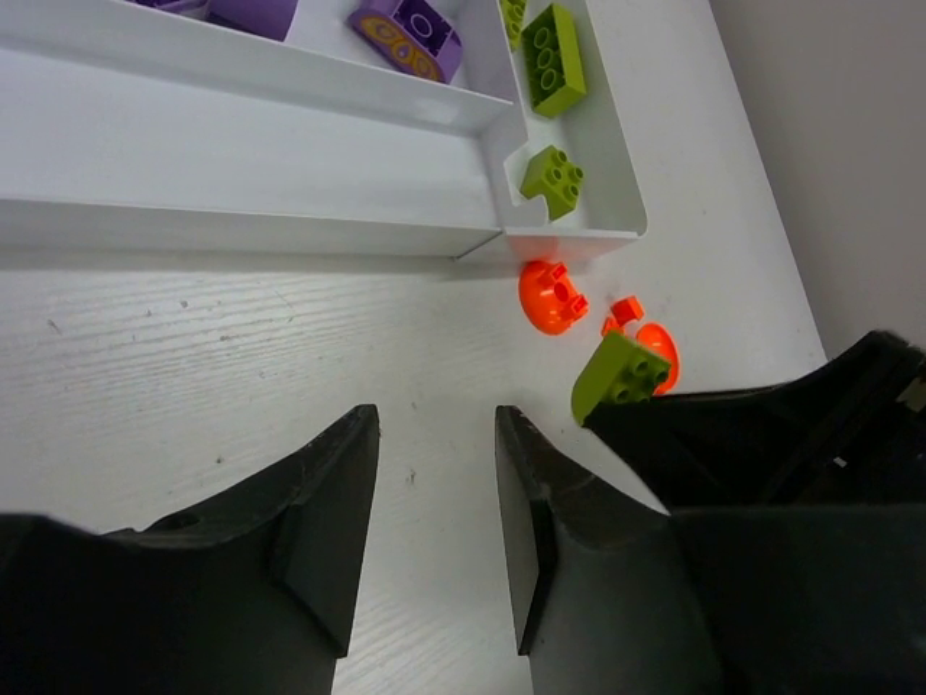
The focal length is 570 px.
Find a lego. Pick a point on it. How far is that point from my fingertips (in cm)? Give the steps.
Where the fingertips would meet: pixel (443, 417), depth ≈ 14.9 cm
Lego: pixel (551, 42), depth ≈ 38.0 cm
Ahead = object depth − fingertip depth = 38.0 − 14.9 = 23.1 cm
Right of the fingertips ≈ 6.4 cm
Down from the fingertips ≈ -22.7 cm
Straight-line distance = √(ahead² + right² + down²) = √(23.1² + 6.4² + (-22.7)²) = 33.0 cm
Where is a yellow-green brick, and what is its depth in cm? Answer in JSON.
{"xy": [622, 372], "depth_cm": 26.3}
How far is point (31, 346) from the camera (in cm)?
18.8
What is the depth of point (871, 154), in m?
0.59
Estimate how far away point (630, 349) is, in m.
0.26
